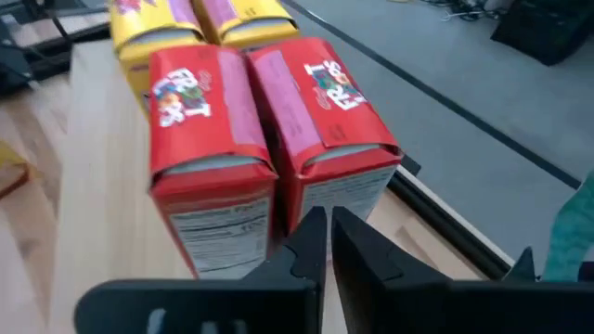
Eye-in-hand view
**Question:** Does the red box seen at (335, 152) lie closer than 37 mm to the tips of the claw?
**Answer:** Yes.

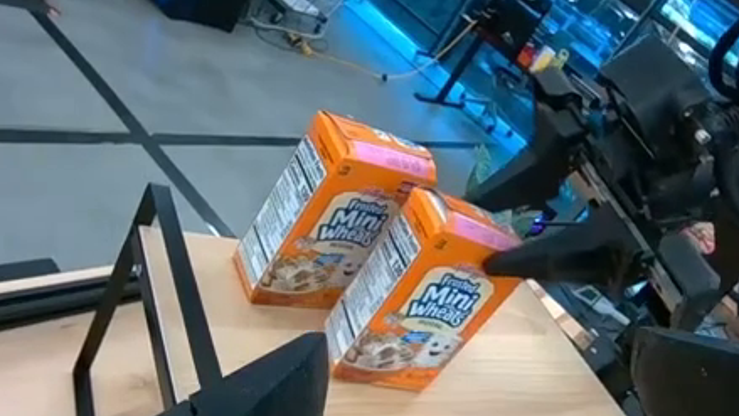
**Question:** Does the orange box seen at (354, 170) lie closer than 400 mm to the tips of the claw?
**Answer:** Yes.

